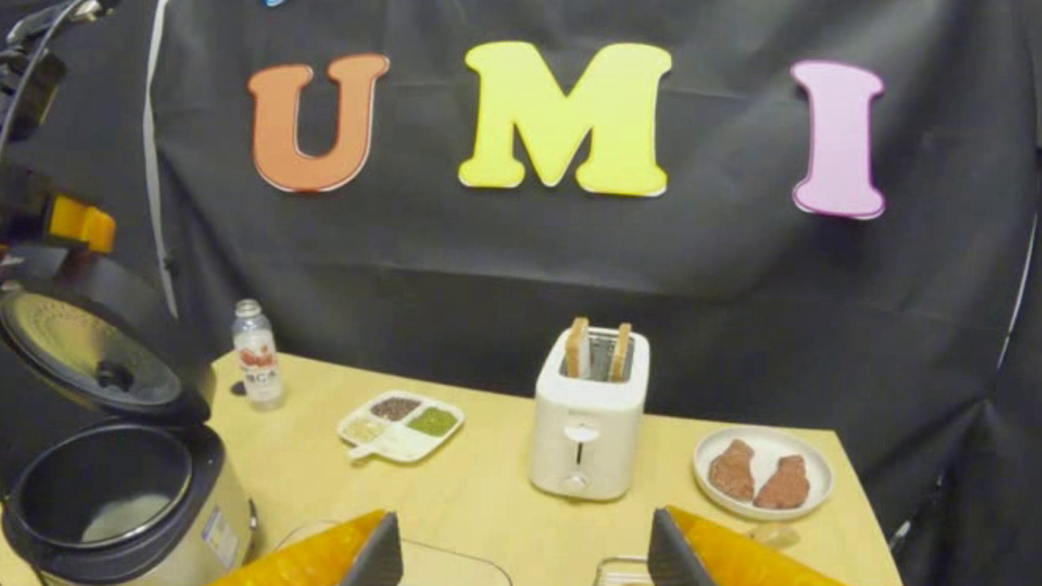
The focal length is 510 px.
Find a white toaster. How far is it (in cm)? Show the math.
Location: (585, 410)
Edge pixels: (536, 404), (640, 421)
Span in the image = sqrt((640 - 536)**2 + (421 - 404)**2) = 105 px
Physical span ~ 12.0 cm
Depth = focal length * physical span / span in the image = 510 * 12.0 / 105 = 58.3 cm
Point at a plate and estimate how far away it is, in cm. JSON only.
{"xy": [774, 442], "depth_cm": 67.7}
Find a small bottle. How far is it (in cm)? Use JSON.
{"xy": [249, 324], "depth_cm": 70.5}
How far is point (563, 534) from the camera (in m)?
0.529
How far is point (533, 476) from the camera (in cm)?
61.1
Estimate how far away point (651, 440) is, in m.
0.727
